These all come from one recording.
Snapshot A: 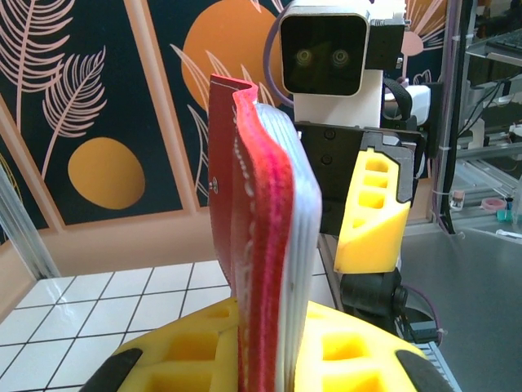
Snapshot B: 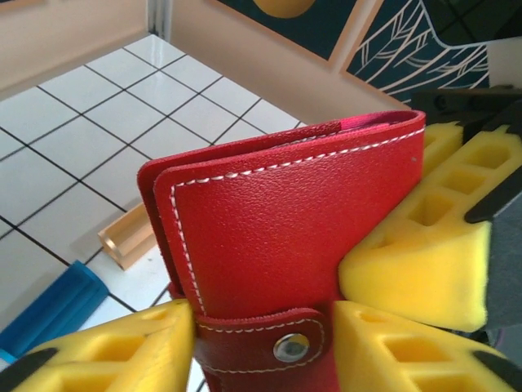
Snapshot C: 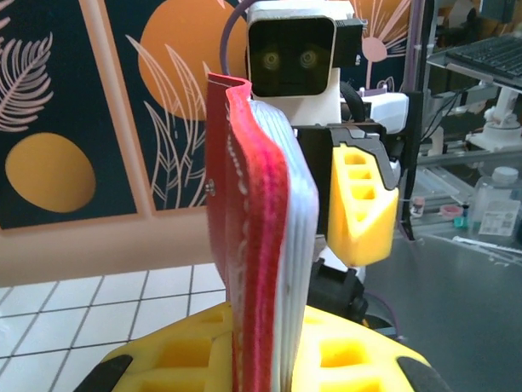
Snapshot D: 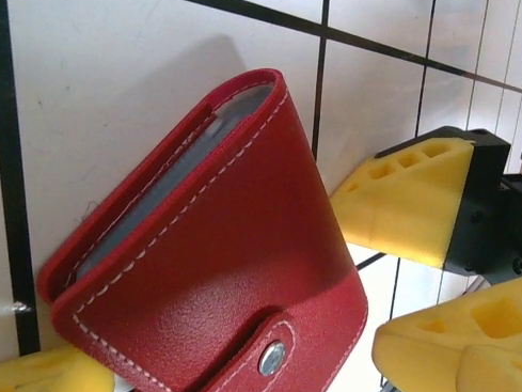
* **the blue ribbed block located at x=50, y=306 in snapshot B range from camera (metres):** 0.34
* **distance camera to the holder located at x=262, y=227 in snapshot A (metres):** 0.05
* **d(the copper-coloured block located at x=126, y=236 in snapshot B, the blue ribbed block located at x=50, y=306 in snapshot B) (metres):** 0.11
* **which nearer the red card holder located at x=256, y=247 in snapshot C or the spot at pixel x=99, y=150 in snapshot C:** red card holder located at x=256, y=247 in snapshot C
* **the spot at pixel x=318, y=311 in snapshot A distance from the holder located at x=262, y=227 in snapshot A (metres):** 0.04
